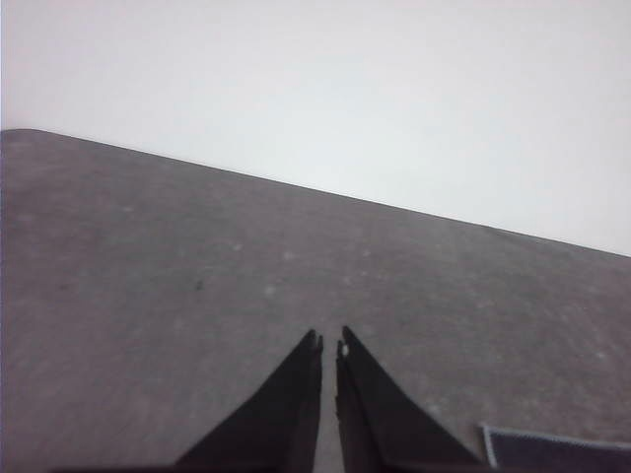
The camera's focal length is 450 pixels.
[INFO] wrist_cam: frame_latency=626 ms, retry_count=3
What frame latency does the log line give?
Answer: 626 ms
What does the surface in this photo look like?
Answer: It is a wide, mostly bare, dark grey surface with faint lighter speckles.
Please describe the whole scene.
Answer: A mostly empty grey surface stretches away to a slanted edge, with a plain pale background beyond it. Two dark gripper fingers reach in from the bottom. Part of a dark, flat-looking item with a lighter edge shows in the lower right corner.
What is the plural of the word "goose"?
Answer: Geese
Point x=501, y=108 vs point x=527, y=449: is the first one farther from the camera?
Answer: yes
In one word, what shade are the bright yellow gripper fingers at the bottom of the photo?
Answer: Black
